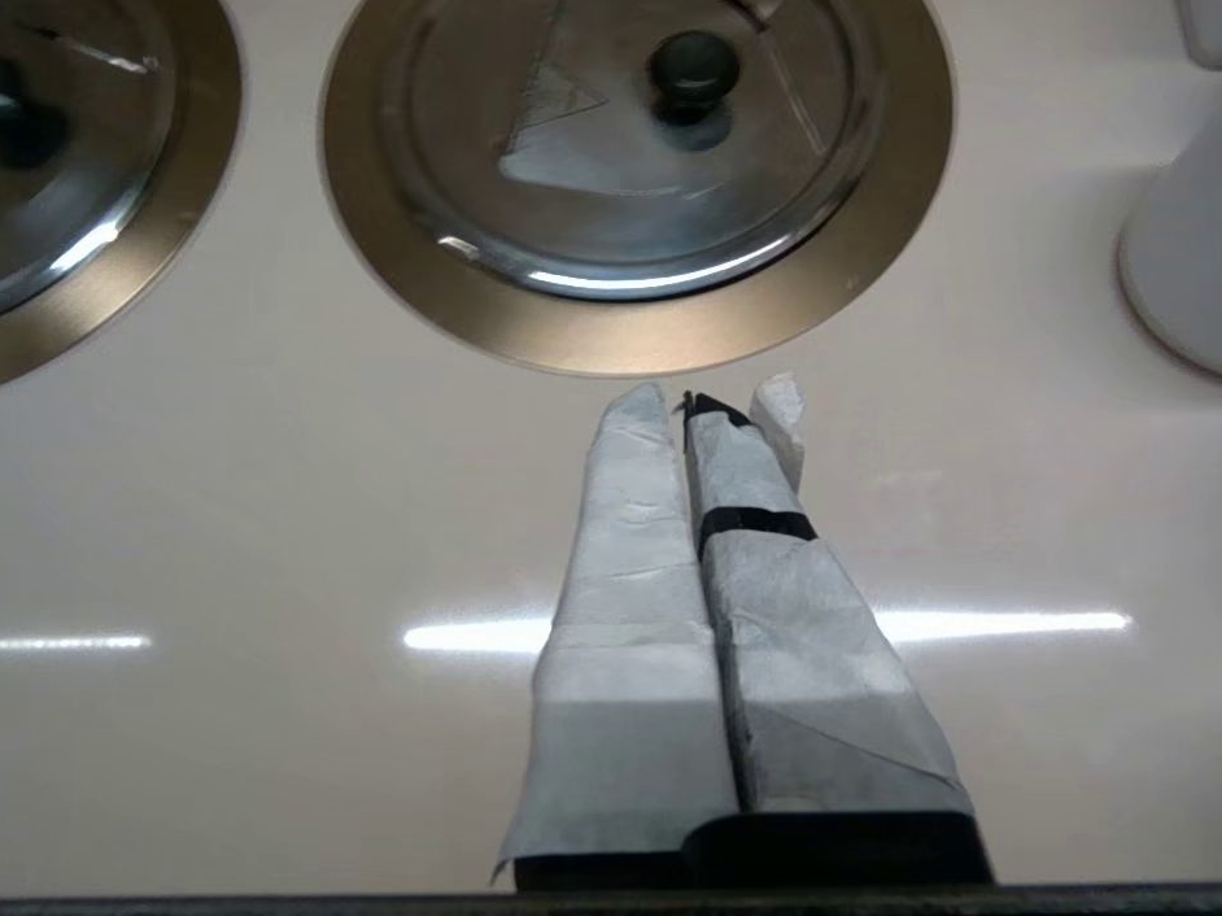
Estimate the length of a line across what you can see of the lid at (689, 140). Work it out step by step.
Physical size ~ 23.1 cm
Opposite edges: (385, 140), (876, 140)
Size in pixels = 876 - 385 = 491 px
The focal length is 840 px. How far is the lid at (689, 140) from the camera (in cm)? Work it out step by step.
Depth = focal length * physical size / size in pixels = 840 * 23.1 / 491 = 39.5 cm
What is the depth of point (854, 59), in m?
0.396
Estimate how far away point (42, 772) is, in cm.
32.1
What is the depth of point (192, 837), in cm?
31.1
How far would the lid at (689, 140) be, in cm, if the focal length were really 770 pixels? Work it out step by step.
Depth = focal length * physical size / size in pixels = 770 * 23.1 / 491 = 36.2 cm
